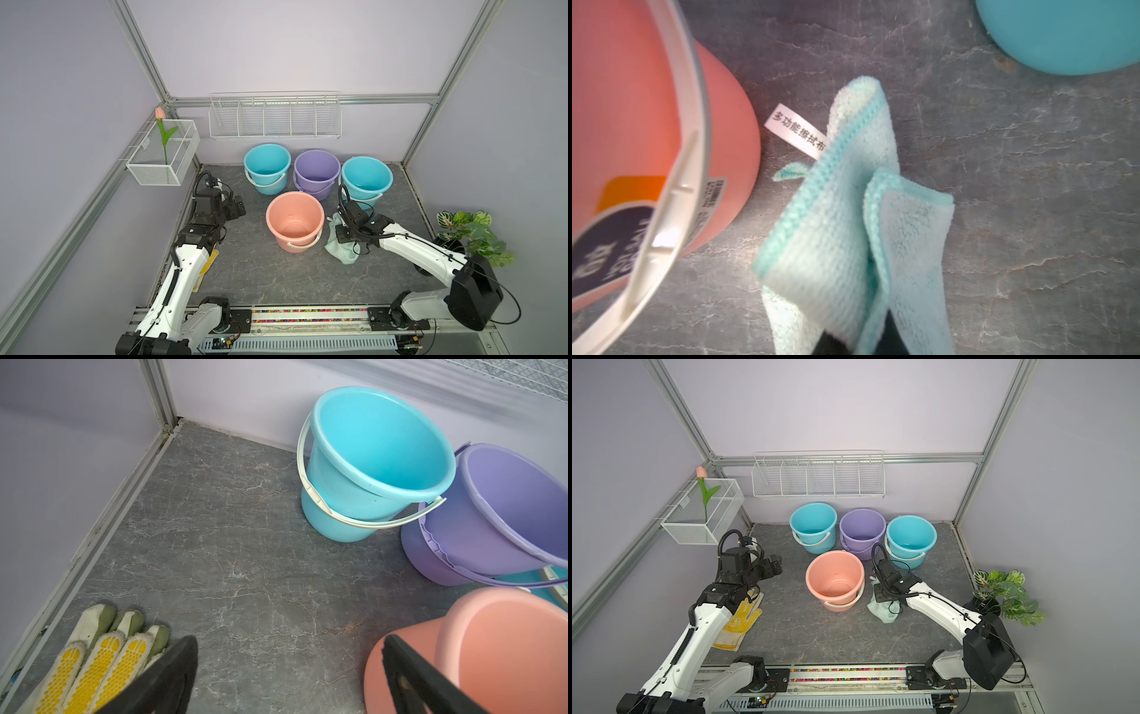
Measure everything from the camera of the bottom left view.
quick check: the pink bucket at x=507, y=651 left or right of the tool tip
right
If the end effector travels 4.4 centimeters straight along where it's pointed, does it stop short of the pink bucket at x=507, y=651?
yep
